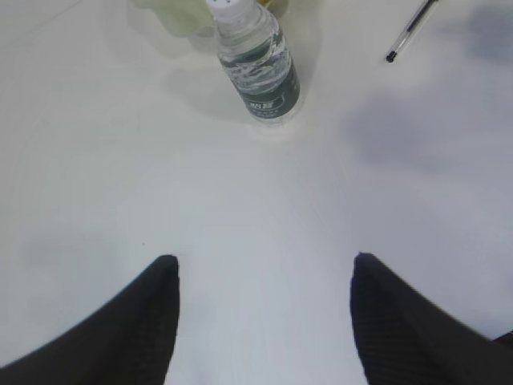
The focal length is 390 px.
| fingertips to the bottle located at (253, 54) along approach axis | 8.6 inches |
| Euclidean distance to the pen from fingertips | 15.7 inches |
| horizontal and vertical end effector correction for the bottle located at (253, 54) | left: 0.2 inches and up: 2.1 inches |
